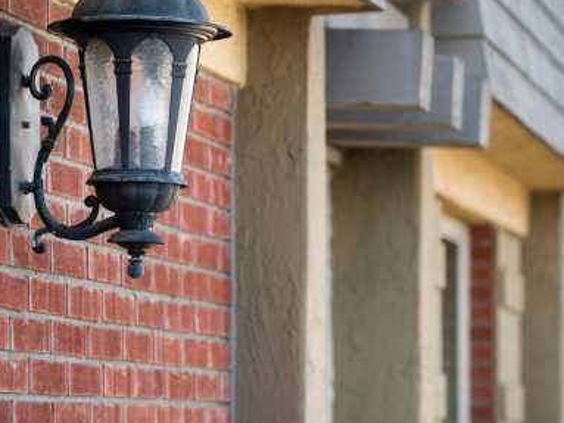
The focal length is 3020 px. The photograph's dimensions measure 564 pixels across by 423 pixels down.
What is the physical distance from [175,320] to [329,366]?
2.89 m

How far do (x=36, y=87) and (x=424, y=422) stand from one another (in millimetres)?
4310

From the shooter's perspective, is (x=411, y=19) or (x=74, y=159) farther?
(x=411, y=19)

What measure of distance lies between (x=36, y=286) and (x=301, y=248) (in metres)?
1.89

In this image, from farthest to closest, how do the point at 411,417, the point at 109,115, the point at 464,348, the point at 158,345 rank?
the point at 464,348 > the point at 411,417 > the point at 158,345 > the point at 109,115

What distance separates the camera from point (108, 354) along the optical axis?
6.83 metres

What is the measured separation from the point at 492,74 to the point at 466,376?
9.54ft

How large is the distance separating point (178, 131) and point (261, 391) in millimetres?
2296

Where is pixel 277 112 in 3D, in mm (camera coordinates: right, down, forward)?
(-12, -266, 8141)

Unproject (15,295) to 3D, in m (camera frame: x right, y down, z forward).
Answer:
(-0.54, 0.17, 6.09)

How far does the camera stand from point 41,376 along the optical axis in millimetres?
6262

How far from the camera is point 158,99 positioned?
578 centimetres

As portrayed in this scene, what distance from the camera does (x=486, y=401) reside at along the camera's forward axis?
13585mm

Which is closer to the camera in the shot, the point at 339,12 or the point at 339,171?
the point at 339,12

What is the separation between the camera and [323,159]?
8.31 m

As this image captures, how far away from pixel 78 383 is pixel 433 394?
14.0 feet

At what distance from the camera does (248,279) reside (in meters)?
8.10

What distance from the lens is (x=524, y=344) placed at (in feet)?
48.2

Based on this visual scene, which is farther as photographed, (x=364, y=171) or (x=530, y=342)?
(x=530, y=342)

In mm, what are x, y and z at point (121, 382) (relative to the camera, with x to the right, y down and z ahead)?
(-369, 393, 6944)

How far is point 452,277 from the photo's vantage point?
13.5 meters

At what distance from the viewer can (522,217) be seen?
1460 cm

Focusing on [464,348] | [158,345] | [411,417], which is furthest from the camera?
[464,348]
